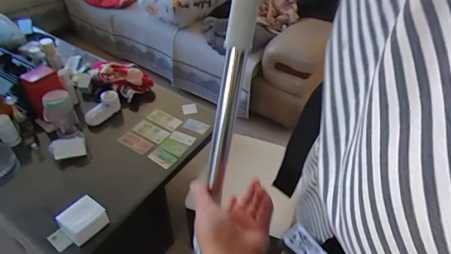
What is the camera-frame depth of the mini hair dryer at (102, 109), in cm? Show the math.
Opposite edges: (85, 121), (118, 96)
Real span parallel to the image plane ≈ 15.8 cm
Apparent span = √((118 - 85)² + (121 - 96)²) = 41 px
Focal length ≈ 340 px
Depth = focal length · real span / apparent span = 340 · 15.8 / 41 = 131.0 cm
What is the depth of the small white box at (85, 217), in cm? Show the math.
Opposite edges: (66, 234), (101, 205)
Real span parallel to the image plane ≈ 12.6 cm
Apparent span = √((101 - 66)² + (234 - 205)²) = 45 px
Depth = focal length · real span / apparent span = 340 · 12.6 / 45 = 95.2 cm
